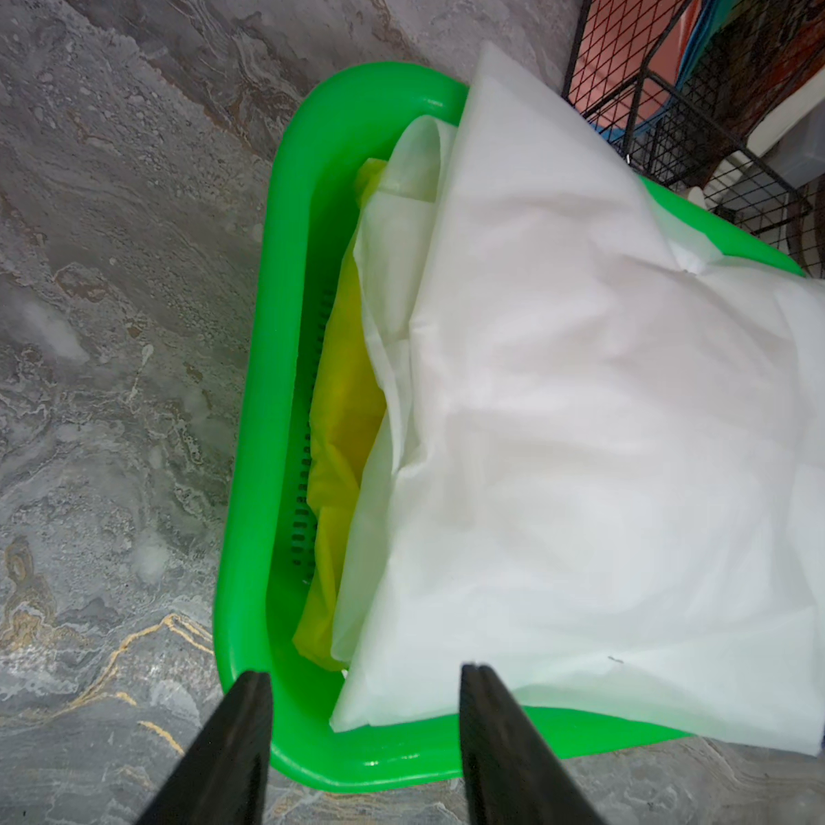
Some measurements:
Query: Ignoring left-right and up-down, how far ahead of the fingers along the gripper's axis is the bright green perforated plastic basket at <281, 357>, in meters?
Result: about 0.085 m
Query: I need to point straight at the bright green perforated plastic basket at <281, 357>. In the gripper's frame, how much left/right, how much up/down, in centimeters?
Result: 2.9 cm to the left; 3.4 cm up
